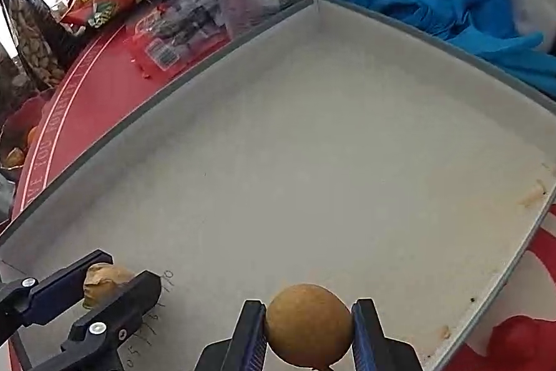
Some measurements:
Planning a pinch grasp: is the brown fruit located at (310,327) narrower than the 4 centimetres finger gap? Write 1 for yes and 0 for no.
1
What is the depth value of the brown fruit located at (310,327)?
Roughly 10.4 centimetres
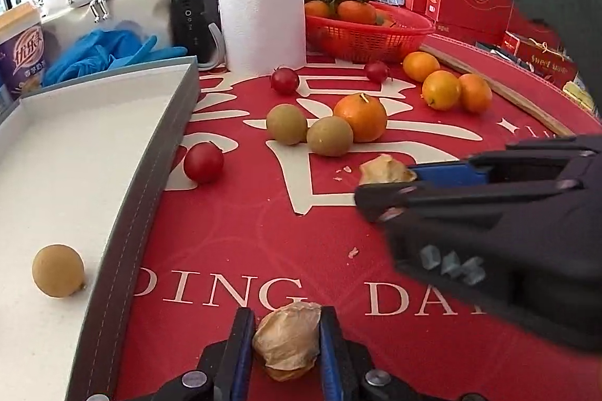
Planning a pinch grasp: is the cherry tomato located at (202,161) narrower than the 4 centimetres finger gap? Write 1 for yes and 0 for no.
1
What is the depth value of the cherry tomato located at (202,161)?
Roughly 17.2 centimetres
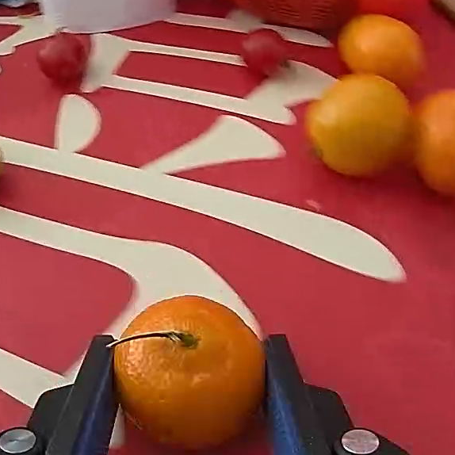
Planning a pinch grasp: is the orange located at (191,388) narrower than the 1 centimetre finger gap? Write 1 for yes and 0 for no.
0
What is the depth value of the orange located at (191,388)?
Roughly 9.7 centimetres
